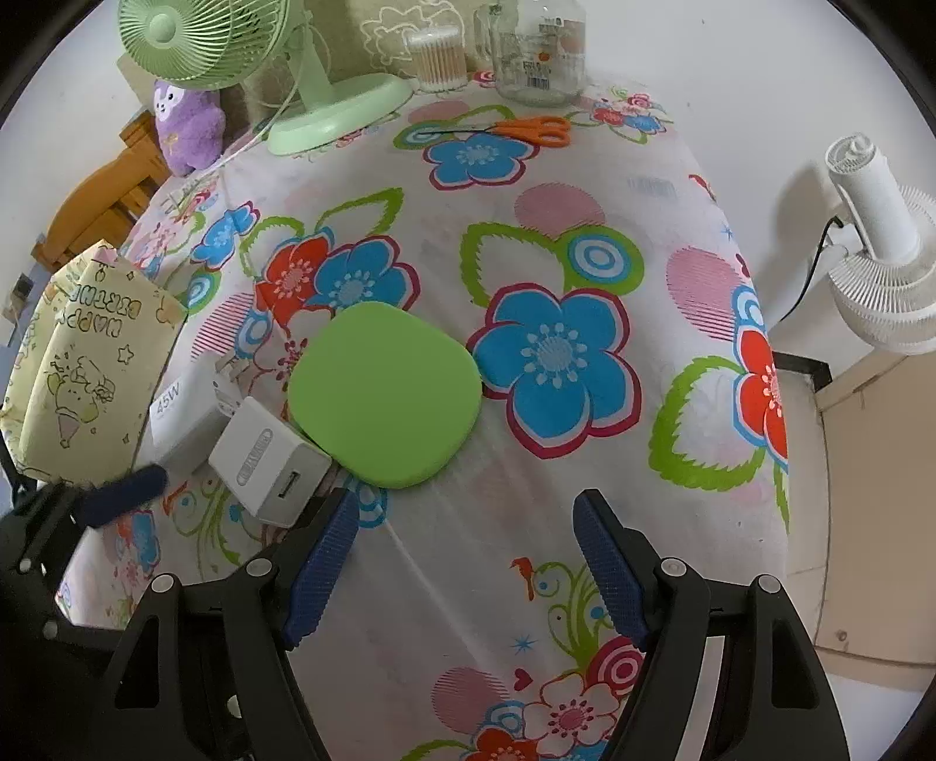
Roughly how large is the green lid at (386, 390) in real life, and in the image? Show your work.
True span ≈ 7.2 cm
Opposite edges: (339, 462), (431, 325)
Span in pixels = √((431 − 339)² + (462 − 325)²) = 165 px
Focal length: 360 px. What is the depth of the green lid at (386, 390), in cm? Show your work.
Distance from the camera = focal length × true span ÷ span in pixels = 360 × 7.2 ÷ 165 = 15.7 cm
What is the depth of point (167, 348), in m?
0.191
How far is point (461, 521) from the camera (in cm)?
13.5
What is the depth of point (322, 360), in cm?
16.2
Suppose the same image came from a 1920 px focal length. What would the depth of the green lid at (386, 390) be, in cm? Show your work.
Distance from the camera = focal length × true span ÷ span in pixels = 1920 × 7.2 ÷ 165 = 83.8 cm
